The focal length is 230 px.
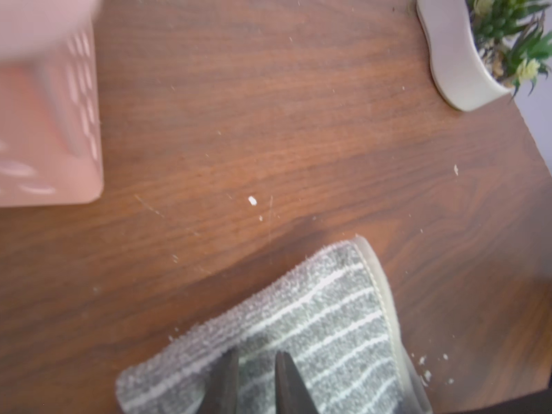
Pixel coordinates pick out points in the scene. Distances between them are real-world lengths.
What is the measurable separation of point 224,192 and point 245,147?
3.1cm

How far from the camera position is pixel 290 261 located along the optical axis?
13.1 cm

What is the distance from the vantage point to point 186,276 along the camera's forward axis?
4.06 inches

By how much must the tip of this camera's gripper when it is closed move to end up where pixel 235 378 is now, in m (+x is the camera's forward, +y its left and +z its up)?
(-0.015, 0.005, -0.002)

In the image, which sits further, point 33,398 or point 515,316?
point 515,316

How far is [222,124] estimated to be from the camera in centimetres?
13.3

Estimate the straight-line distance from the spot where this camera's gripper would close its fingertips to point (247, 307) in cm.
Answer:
2.0

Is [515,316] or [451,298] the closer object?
[451,298]

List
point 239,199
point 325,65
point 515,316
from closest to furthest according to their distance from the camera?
point 239,199
point 325,65
point 515,316

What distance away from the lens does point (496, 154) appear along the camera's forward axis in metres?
0.324

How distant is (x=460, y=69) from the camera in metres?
0.267

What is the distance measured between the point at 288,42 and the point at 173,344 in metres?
0.198

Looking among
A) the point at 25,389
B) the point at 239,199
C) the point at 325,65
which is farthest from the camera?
the point at 325,65

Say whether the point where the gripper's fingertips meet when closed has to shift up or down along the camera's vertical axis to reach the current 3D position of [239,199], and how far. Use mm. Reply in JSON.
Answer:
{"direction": "up", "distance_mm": 57}

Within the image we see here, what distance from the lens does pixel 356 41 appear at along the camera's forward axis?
0.229 meters

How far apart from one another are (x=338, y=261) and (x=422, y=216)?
11.0 centimetres

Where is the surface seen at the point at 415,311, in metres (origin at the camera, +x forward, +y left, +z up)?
(0.170, -0.096, -0.069)

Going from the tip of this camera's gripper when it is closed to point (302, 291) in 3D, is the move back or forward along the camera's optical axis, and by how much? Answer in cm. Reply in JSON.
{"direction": "forward", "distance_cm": 3.2}

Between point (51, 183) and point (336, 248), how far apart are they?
13.5cm

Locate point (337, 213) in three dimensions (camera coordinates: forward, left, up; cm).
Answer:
(15.8, -4.0, -0.4)

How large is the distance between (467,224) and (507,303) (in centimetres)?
7.6

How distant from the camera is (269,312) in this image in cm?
11.4

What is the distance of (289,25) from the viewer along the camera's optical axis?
186 millimetres

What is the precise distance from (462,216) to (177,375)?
26.9 centimetres

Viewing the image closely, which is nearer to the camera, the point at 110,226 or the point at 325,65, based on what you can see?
the point at 110,226

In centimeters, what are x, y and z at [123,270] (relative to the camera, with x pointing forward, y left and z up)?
(9.2, 6.5, -2.6)

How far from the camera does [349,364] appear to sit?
0.427 feet
